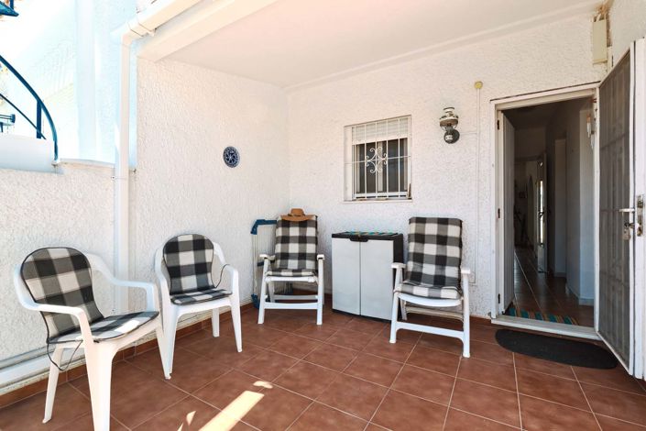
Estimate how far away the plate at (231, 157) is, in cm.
285.5
